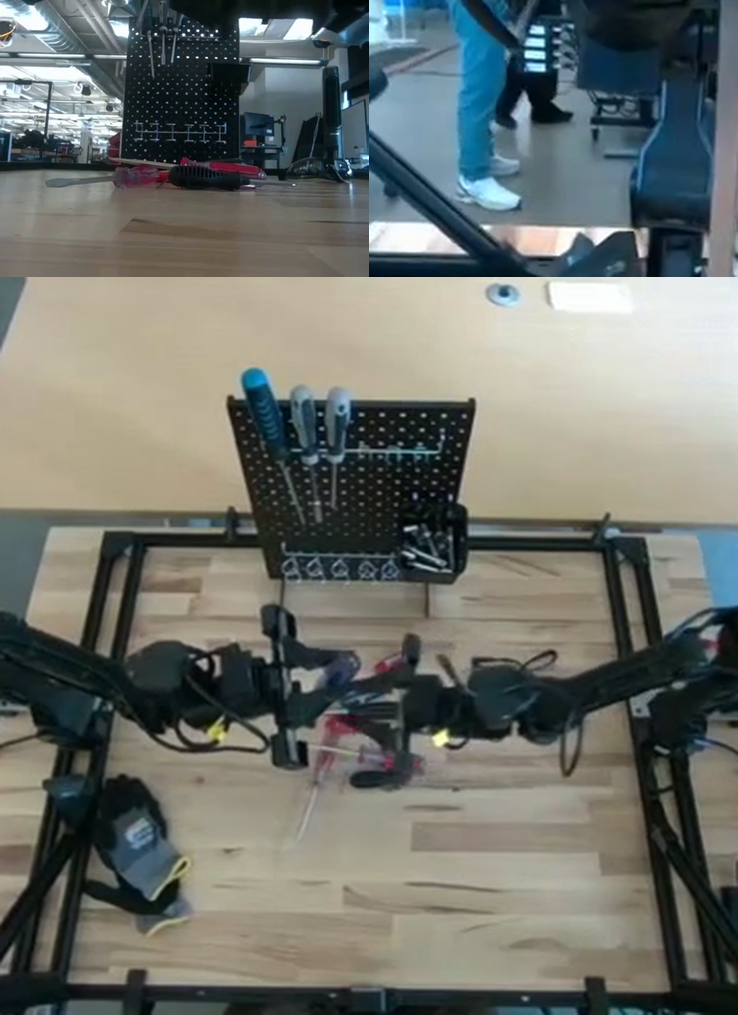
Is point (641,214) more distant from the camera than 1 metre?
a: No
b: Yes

a: No

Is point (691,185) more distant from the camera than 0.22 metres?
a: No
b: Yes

b: Yes

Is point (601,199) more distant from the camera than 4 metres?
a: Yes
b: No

b: No

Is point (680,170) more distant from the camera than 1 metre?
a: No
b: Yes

a: No

